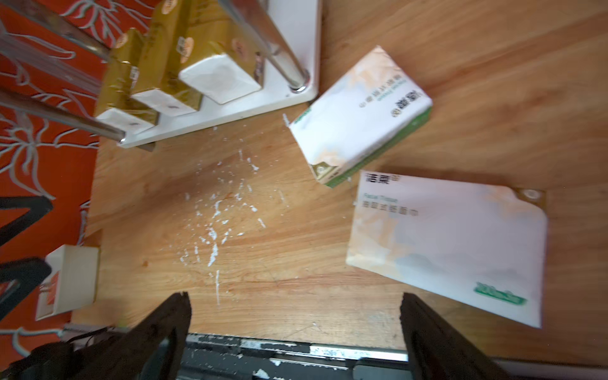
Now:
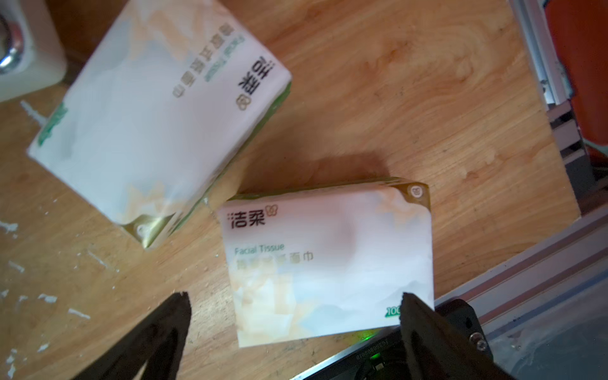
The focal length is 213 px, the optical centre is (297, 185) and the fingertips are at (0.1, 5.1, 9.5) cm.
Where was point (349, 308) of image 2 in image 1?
[439, 266]
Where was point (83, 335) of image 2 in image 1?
[258, 236]
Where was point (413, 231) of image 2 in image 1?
[520, 224]
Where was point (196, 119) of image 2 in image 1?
[366, 119]
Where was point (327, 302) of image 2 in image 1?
[421, 253]
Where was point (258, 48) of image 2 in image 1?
[413, 86]
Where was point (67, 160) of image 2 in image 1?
[302, 130]
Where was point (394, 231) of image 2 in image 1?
[498, 218]
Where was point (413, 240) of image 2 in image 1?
[520, 233]
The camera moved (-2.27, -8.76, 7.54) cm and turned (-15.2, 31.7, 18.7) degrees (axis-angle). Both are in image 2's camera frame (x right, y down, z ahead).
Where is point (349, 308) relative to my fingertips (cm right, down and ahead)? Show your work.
Same point in image 1: (439, 266)
Lens distortion: small
Corrected for the turn = (439, 266) rotated by (15.2, -31.7, -18.7) degrees = (309, 175)
Parallax in y = 175 − 308 = -133 px
Pixels from centre = 175 − 185 = -10 px
Depth = (focal length × move down − pixels from centre × move ahead) ÷ parallax = (213 × (-8.76) − (-10) × 7.54) ÷ (-133) = (-1865.88 − (-75.4)) ÷ (-133) = -1790.48 ÷ (-133) = 13.5 cm
Right of the camera ≈ 3.3 cm
Down from the camera ≈ 7.3 cm
From the fingertips = (right, down, depth) − fingertips = (3.3, 7.3, 13.5) − (0.1, 5.1, 9.5) = (3.2, 2.2, 4.0) cm
Is that point where the fingertips would close? no
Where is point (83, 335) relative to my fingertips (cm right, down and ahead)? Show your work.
Same point in image 1: (258, 236)
Lens distortion: small
Corrected for the turn = (258, 236) rotated by (15.2, -31.7, -18.7) degrees = (128, 219)
Parallax in y = 219 − 335 = -116 px
Pixels from centre = 219 − 185 = 34 px
Depth = (focal length × move down − pixels from centre × move ahead) ÷ parallax = (213 × (-8.76) − 34 × 7.54) ÷ (-116) = (-1865.88 − 256.36) ÷ (-116) = -2122.24 ÷ (-116) = 18.3 cm
Right of the camera ≈ -18.5 cm
Down from the camera ≈ 12.0 cm
From the fingertips = (right, down, depth) − fingertips = (-18.5, 12.0, 18.3) − (0.1, 5.1, 9.5) = (-18.6, 6.9, 8.8) cm
Is that point where the fingertips would close? no
